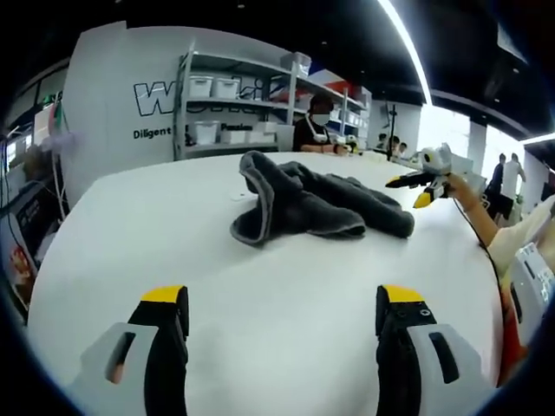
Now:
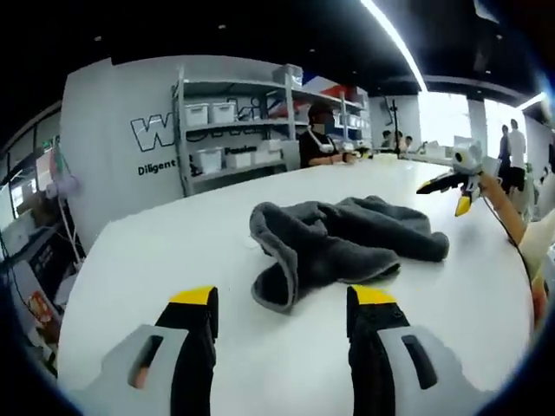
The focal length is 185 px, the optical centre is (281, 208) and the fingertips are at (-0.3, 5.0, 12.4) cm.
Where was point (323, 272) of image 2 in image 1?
[295, 220]
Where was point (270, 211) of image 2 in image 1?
[258, 156]
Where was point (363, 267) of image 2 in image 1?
[331, 220]
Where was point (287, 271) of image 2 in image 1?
[264, 202]
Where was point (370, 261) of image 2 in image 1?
[338, 217]
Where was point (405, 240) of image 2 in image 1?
[373, 210]
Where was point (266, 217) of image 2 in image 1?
[254, 160]
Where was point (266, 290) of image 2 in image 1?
[243, 228]
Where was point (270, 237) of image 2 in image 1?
[255, 171]
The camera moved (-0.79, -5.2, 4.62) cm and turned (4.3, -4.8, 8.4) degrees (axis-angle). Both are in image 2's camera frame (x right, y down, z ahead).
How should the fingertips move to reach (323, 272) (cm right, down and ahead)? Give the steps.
In image 1: (295, 220)
Lens distortion: too large to triangulate
Estimated depth ≈ 23.5 cm
Right of the camera ≈ 5.8 cm
Down from the camera ≈ 8.7 cm
From the fingertips = (right, down, depth) - fingertips = (5.8, 8.7, 23.5) - (-0.3, 5.0, 12.4) = (6.1, 3.7, 11.1) cm
Is that point where the fingertips would close? no
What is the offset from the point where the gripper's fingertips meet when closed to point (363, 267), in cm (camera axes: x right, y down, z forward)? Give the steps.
In image 1: (331, 220)
Lens distortion: too large to triangulate
Estimated depth ≈ 22.3 cm
Right of the camera ≈ 11.2 cm
Down from the camera ≈ 8.0 cm
From the fingertips = (right, down, depth) - fingertips = (11.2, 8.0, 22.3) - (-0.3, 5.0, 12.4) = (11.5, 3.0, 9.9) cm
Is that point where the fingertips would close? no
